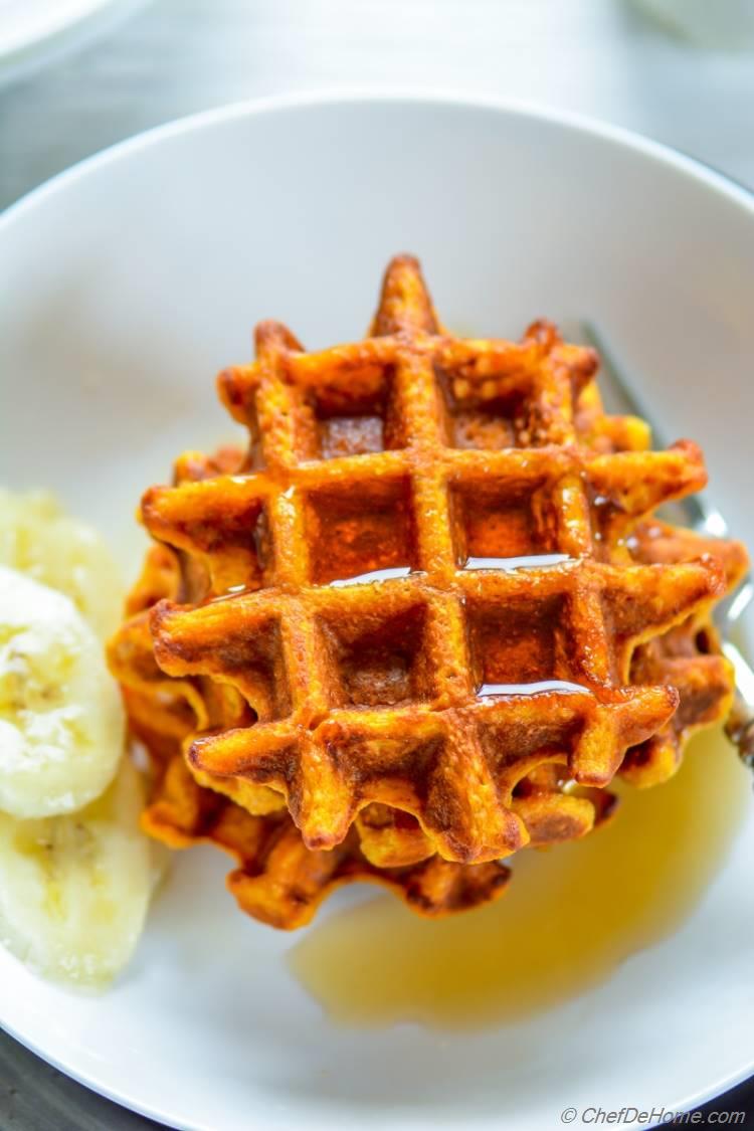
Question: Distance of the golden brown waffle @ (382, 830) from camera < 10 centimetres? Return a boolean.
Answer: False

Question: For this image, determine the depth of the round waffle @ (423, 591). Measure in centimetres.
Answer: 27 centimetres.

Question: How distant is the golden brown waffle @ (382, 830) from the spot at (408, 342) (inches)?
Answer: 3 inches.

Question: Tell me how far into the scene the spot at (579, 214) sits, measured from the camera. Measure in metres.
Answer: 0.35 metres.

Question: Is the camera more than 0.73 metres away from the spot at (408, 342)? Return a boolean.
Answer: False

